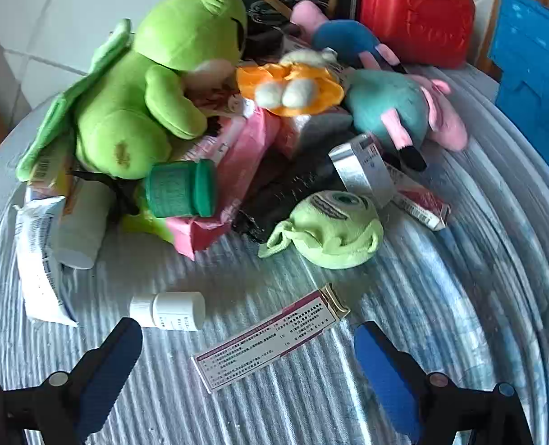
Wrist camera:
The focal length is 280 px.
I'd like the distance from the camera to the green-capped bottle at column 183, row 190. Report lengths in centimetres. 16.8 cm
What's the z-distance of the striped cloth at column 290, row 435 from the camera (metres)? 0.143 m
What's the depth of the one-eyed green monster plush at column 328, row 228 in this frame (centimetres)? 17.6 cm
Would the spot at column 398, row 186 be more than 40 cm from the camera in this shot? nope
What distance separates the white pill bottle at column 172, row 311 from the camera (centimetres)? 16.8 cm
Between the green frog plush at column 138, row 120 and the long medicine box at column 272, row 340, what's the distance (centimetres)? 19.3 cm
